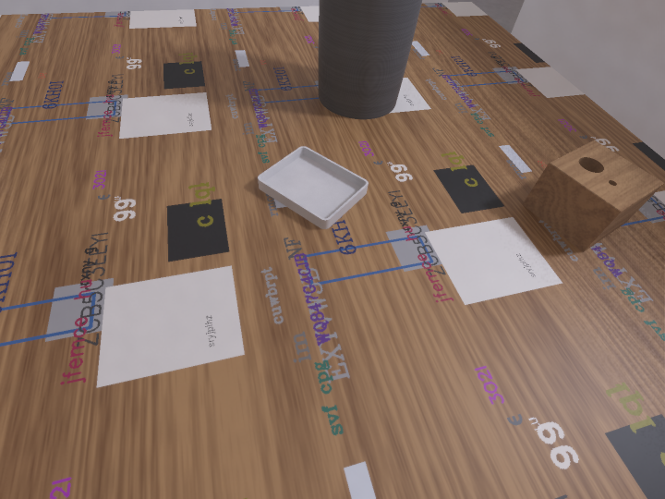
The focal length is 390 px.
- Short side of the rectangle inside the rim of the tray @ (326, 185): 2.4 inches
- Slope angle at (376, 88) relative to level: 87°
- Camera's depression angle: 51°
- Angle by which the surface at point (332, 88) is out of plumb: 3°
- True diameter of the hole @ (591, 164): 0.8 inches
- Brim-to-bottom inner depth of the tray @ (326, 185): 0.4 inches
